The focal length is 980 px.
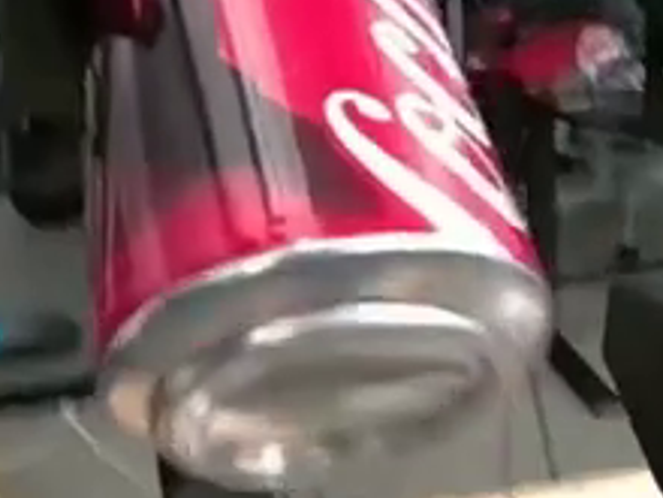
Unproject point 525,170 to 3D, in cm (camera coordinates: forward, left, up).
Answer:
(284.7, -53.5, 22.8)

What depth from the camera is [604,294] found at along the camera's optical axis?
10.384 feet

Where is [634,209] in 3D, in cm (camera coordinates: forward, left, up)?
(355.3, -102.6, 14.7)

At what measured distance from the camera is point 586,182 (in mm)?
3621

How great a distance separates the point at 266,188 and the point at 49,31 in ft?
0.22

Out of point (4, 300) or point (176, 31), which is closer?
point (176, 31)

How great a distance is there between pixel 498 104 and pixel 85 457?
1.47 metres

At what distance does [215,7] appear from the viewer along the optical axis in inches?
5.75

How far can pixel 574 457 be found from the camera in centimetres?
239.1

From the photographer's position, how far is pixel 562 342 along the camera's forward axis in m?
2.88

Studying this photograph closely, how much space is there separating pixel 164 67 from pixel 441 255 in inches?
1.99

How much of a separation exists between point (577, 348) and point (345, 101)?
2787 mm

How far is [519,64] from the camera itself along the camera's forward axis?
2.70 m

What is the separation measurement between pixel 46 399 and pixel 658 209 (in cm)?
298.1

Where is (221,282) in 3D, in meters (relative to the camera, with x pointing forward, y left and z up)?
(0.130, 0.015, -0.004)

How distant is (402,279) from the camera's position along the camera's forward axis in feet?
0.43

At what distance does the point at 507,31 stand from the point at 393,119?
9.122 ft

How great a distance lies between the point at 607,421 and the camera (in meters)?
2.52

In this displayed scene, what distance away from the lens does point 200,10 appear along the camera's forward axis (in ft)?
0.48
